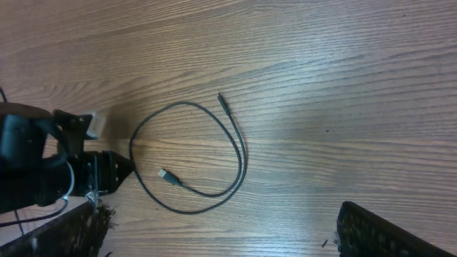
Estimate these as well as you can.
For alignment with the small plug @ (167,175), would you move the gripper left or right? Left for the small plug @ (167,175).
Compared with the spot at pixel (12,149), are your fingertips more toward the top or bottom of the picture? The fingertips are nearer the bottom of the picture than the spot at pixel (12,149).
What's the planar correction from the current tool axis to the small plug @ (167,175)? You'd move 112 millimetres to the left and 189 millimetres down.
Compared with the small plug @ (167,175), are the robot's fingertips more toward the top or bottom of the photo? The robot's fingertips are nearer the bottom of the photo than the small plug @ (167,175).
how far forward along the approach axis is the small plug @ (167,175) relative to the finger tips Looks like 282 millimetres.
